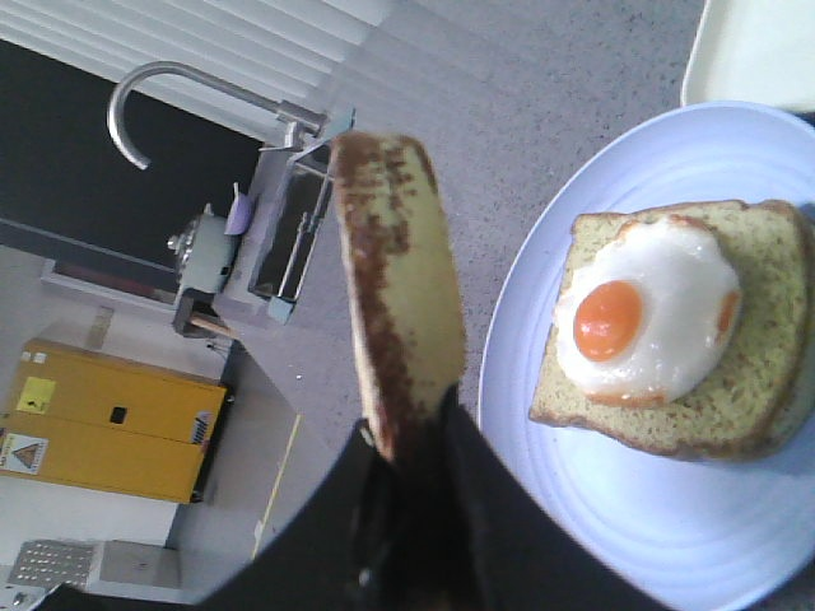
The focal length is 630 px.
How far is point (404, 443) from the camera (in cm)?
10.3
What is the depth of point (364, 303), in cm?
10.4
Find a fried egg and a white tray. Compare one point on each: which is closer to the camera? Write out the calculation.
Fried egg: at (646, 315), depth ≈ 26.3 cm
White tray: at (754, 47), depth ≈ 29.6 cm
Comparison: 26.3 < 29.6
Closer: fried egg
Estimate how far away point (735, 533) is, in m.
0.23
